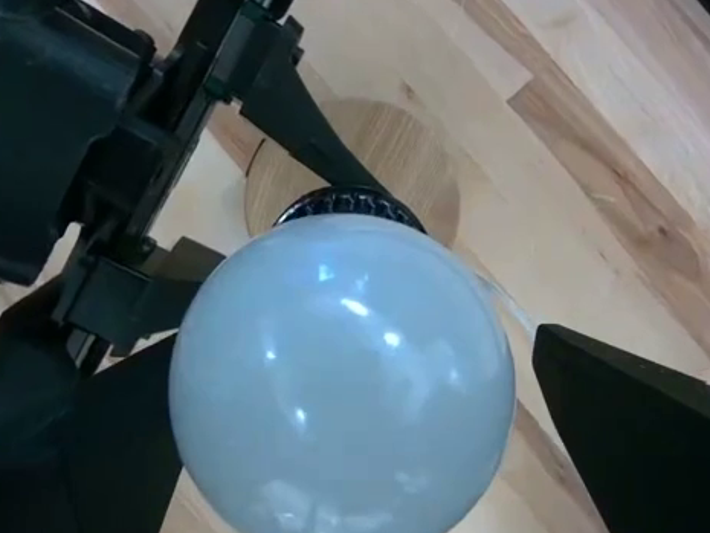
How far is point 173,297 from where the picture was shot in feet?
0.486

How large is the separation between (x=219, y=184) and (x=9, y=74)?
1.065 feet

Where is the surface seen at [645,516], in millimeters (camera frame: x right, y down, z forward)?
(45, 39, 78)

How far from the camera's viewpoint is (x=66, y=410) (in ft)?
0.219

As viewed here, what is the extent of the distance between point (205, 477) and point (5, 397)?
0.091 m

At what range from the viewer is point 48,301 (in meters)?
0.144

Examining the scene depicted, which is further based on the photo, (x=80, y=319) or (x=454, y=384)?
(x=80, y=319)

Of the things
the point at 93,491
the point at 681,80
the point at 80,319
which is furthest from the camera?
the point at 681,80

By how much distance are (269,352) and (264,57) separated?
96mm

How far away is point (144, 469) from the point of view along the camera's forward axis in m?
0.077

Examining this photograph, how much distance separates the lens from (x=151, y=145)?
13.3 cm

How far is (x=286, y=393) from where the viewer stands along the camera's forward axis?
77 millimetres

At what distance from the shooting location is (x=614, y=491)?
8.5 cm

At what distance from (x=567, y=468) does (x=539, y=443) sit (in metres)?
0.028

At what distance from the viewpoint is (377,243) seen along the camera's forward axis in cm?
8.3

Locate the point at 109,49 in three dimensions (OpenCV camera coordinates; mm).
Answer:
(-42, -37, 84)

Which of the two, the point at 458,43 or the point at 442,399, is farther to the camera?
the point at 458,43

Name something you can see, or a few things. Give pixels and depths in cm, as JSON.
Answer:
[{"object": "white lightbulb", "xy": [344, 390], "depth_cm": 7.8}]
